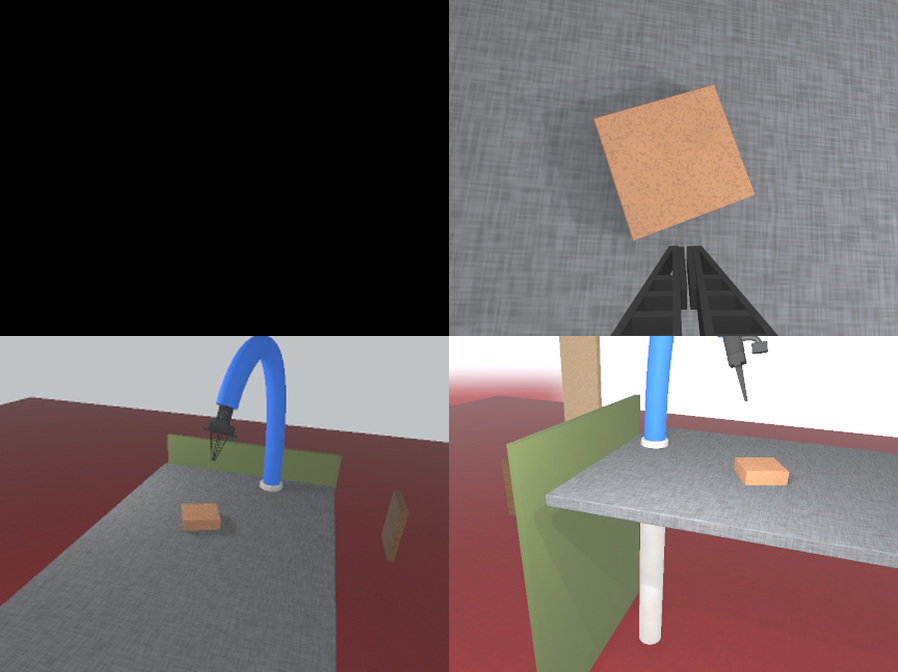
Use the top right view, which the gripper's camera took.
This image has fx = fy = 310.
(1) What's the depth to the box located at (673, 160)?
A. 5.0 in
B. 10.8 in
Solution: B. 10.8 in
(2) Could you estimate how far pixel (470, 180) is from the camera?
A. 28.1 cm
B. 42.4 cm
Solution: A. 28.1 cm
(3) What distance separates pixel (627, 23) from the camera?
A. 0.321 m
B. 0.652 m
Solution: A. 0.321 m
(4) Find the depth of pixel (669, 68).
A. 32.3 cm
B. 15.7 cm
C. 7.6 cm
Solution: A. 32.3 cm
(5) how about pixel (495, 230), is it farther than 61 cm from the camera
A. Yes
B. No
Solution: B. No
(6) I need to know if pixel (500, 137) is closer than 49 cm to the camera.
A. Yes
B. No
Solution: A. Yes
